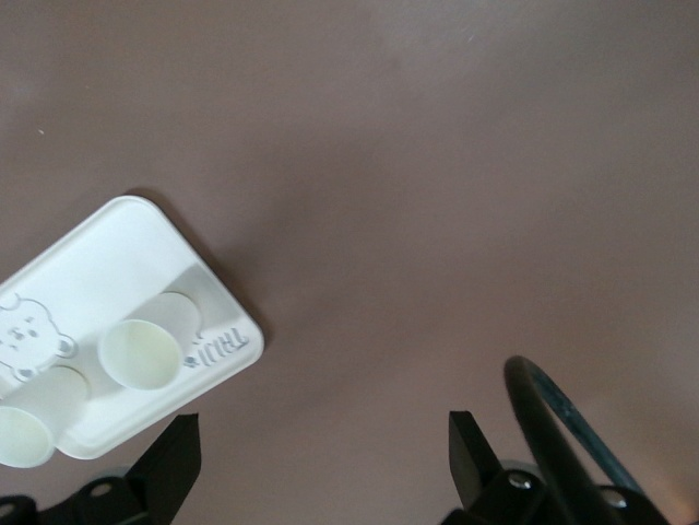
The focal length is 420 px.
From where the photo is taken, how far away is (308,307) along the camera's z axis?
1.505 ft

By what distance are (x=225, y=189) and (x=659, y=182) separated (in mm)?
424

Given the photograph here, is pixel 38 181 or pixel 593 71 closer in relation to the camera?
pixel 593 71

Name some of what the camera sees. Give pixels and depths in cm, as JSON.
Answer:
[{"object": "tray", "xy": [99, 263], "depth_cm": 43.5}]

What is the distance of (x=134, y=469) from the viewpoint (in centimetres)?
11.5

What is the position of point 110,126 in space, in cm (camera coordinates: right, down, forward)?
(-22.6, -12.9, 39.2)

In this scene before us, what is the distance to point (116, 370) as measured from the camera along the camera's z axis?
381 millimetres

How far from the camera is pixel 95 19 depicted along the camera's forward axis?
36.1cm

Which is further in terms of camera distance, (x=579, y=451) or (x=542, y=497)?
(x=579, y=451)

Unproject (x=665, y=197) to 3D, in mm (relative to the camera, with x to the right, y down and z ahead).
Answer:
(310, -66, 414)

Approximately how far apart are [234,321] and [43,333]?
0.215m

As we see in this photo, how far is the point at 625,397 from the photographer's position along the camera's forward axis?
0.499 m

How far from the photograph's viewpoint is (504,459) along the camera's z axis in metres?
0.531

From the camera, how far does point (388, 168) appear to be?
406 mm

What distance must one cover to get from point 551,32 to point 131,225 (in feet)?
1.407

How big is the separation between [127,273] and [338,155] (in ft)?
0.825

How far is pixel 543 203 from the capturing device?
417 millimetres

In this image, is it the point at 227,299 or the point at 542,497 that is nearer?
the point at 542,497
